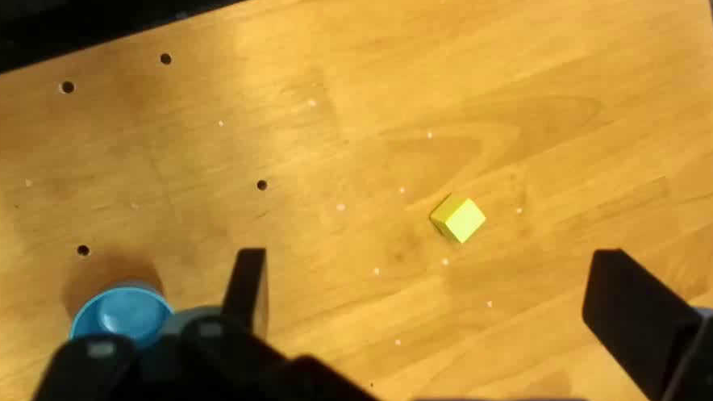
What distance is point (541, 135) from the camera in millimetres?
611

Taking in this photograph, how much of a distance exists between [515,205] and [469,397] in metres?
0.202

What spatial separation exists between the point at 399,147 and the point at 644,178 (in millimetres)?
284

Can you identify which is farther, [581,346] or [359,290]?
[581,346]

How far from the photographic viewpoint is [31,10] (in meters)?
1.123

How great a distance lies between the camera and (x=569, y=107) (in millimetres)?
618

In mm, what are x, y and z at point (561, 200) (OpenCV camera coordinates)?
(211, 1, 624)

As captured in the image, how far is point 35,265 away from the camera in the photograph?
1.551ft

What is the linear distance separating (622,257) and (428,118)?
42.9 centimetres

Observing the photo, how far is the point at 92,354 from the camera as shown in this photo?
0.099m

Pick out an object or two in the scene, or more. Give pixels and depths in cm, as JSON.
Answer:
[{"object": "yellow block", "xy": [460, 217], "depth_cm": 56.5}]

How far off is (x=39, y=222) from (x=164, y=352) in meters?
0.424

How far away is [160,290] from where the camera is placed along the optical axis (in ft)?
1.653

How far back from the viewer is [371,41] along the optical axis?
55.0cm

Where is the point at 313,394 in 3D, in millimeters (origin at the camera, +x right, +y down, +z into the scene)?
(-7, 29, 88)

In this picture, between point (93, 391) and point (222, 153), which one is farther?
point (222, 153)

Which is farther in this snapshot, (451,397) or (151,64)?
(451,397)

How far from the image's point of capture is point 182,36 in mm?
500
